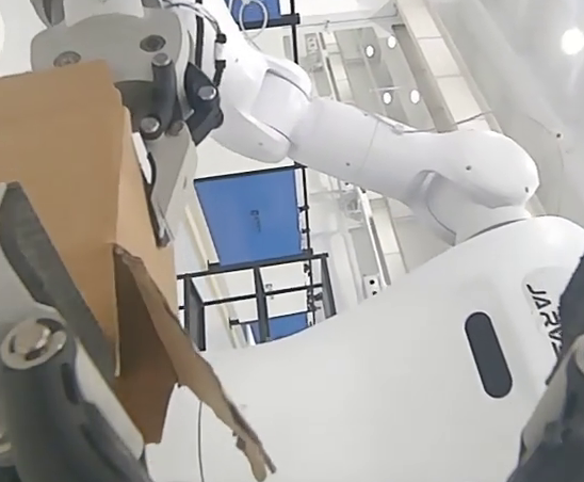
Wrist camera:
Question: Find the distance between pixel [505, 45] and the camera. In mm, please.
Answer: 5104

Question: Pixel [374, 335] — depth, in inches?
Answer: 18.3

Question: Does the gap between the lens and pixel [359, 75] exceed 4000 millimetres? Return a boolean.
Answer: true

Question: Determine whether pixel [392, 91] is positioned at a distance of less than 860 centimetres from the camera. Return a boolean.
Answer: true

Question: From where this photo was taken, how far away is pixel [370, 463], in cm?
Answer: 41.9

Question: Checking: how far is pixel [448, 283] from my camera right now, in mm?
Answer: 453

